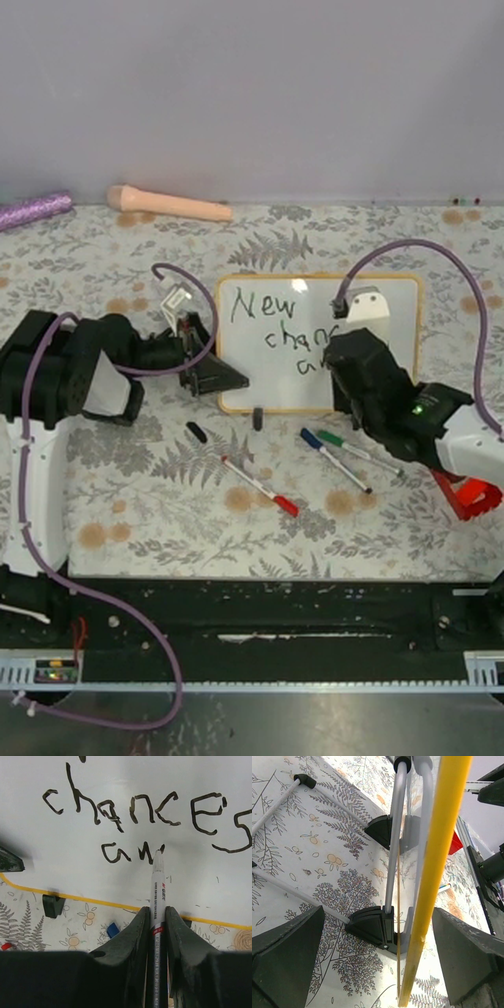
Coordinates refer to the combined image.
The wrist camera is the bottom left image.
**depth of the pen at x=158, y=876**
The camera is 0.156 meters from the pen at x=158, y=876.

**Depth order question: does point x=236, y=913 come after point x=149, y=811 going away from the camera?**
Yep.

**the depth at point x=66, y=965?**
That's 0.034 meters.

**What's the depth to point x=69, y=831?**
0.212 meters, roughly.

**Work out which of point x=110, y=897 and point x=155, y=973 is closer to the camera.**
Should be point x=155, y=973.

